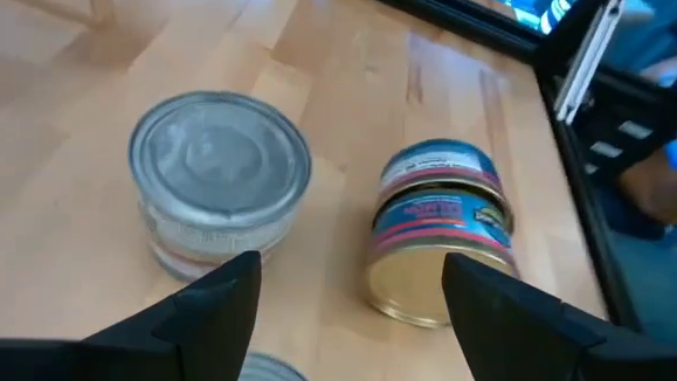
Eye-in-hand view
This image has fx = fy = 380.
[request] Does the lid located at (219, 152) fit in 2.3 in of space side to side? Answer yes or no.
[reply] No.
